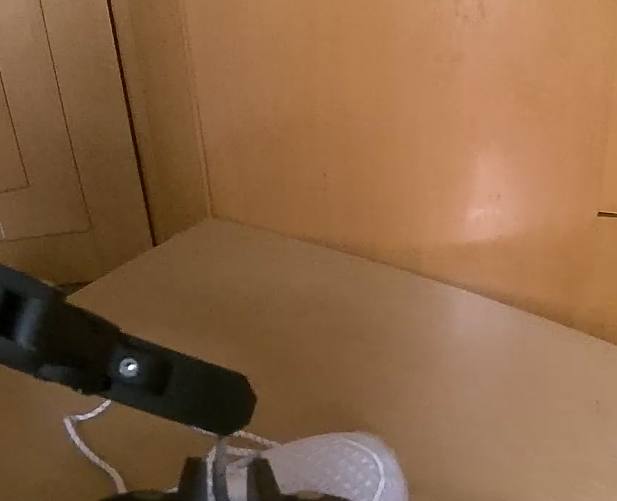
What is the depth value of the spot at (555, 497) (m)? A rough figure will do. Maybe 0.27 m.
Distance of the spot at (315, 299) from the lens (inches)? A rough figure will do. That's 18 in.
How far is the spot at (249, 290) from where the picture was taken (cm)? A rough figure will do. It's about 48 cm away.
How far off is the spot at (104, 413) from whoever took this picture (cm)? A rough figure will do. About 34 cm.
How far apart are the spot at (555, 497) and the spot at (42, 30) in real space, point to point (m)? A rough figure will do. About 1.03 m, straight-line.
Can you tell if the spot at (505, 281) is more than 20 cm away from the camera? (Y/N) Y.
